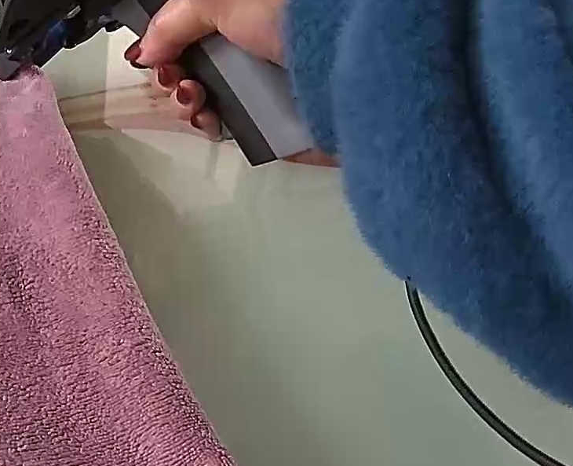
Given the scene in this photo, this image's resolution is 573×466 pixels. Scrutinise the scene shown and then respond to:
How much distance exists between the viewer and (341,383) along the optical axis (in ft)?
0.827

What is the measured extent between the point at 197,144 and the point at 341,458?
0.227 m

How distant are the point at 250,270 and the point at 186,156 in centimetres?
10.4

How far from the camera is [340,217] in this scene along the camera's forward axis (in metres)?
0.350

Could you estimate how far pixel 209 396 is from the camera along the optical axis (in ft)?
0.750

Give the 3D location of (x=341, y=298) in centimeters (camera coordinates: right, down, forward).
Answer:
(2.7, 3.2, 29.5)

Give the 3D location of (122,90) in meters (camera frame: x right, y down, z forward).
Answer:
(-0.116, -0.108, 0.417)

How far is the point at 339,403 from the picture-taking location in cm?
24.3

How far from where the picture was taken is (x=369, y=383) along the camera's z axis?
255 mm

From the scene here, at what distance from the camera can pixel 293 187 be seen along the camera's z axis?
36.1 centimetres

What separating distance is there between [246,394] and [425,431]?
8.1cm

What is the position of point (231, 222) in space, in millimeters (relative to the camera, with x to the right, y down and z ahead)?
(-29, -6, 321)

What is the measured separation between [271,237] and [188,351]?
9.3 centimetres

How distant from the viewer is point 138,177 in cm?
33.3

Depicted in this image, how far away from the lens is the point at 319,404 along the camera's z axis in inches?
9.44

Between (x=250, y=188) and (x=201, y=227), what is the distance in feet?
0.168

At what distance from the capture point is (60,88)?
403 mm

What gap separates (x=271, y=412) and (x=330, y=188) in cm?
17.6

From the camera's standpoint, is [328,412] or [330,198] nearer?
[328,412]

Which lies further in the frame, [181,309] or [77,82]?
[77,82]
